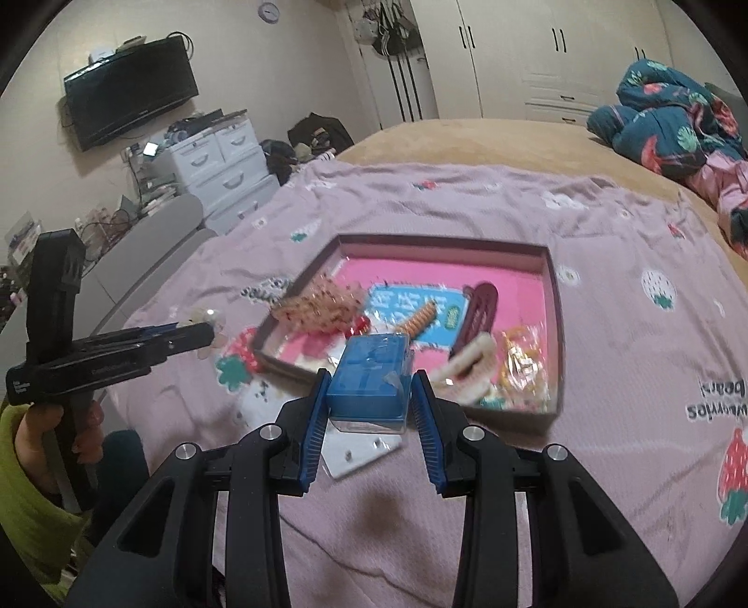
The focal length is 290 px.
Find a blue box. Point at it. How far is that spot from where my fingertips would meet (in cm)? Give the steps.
Where the fingertips would meet: pixel (373, 386), depth ≈ 12.9 cm
Blue box: pixel (370, 387), depth ≈ 10.4 cm
Forward = object depth - fingertip depth = 10.4 - 12.9 = -2.5 cm
Right of the fingertips ≈ -0.2 cm
Down from the fingertips ≈ -0.7 cm
Straight-line distance = sqrt(forward^2 + right^2 + down^2) = sqrt((-2.5)^2 + (-0.2)^2 + (-0.7)^2) = 2.6 cm
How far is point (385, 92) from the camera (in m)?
2.620
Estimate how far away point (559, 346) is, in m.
0.214
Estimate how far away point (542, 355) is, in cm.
23.8
